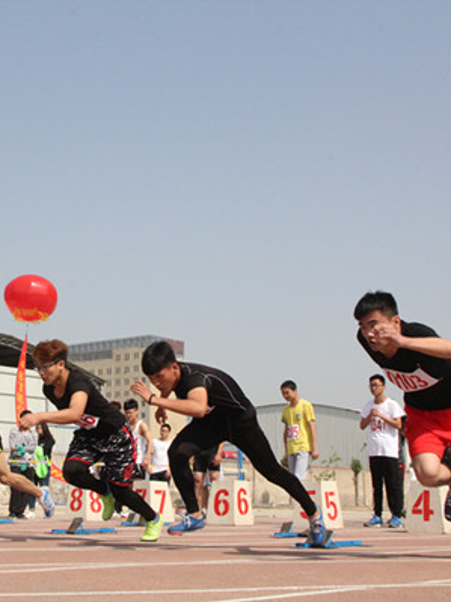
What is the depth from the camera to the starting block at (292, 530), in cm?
902.3
